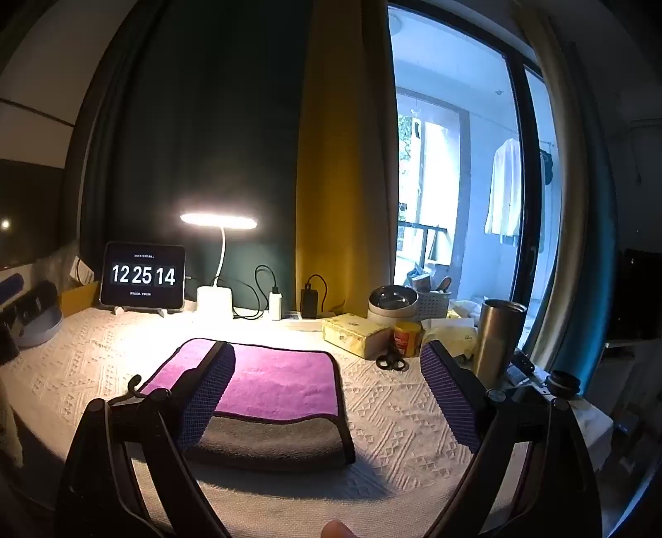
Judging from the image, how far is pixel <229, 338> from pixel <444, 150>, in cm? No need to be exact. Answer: 259
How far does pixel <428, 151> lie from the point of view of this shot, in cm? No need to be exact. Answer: 231
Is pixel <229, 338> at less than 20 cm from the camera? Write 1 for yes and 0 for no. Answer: 0
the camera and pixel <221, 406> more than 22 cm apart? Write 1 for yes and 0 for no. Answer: 1
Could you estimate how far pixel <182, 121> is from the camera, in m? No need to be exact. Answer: 0.54
